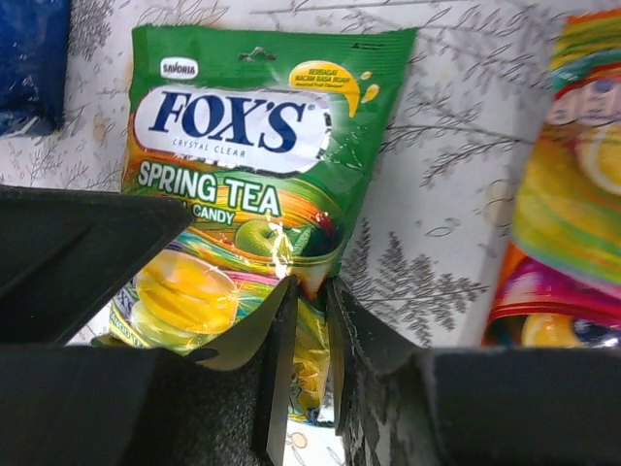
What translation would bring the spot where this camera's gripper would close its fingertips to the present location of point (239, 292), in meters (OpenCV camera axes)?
(-0.029, 0.003, 0.001)

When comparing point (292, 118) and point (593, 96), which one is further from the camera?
point (292, 118)

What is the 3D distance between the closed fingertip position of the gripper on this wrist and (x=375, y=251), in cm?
2.9

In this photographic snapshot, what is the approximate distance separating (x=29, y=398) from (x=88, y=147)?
246mm

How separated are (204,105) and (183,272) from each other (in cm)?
7.0

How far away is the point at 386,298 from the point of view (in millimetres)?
155

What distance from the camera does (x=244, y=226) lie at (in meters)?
0.15

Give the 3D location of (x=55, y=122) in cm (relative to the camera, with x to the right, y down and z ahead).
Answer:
(-16.4, -7.3, 23.9)

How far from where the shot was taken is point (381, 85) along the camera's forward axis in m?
0.14

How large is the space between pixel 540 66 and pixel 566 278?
6.9 cm

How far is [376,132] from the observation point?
0.439 ft

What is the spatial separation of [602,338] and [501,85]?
85mm

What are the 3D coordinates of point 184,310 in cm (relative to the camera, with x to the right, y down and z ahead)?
(-5.4, 3.0, 15.9)

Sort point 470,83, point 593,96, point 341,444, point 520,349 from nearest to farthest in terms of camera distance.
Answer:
1. point 520,349
2. point 341,444
3. point 593,96
4. point 470,83

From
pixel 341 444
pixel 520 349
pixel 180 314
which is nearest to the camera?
pixel 520 349

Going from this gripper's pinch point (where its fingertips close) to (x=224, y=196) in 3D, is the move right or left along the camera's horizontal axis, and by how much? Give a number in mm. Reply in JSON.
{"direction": "left", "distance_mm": 34}

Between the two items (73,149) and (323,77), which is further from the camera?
(73,149)

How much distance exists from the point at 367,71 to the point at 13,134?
9.18 inches

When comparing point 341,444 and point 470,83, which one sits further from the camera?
point 470,83

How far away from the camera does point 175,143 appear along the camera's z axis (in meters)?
0.16

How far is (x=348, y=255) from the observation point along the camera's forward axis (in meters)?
0.16

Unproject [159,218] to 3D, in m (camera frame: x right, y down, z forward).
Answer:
(-0.059, -0.007, 0.144)

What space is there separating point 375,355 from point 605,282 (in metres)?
0.08

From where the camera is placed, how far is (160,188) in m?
0.16

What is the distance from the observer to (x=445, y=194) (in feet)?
0.46

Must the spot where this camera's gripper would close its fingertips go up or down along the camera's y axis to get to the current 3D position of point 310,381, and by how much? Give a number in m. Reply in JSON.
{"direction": "down", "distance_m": 0.037}

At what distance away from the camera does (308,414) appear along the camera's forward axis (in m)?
0.15
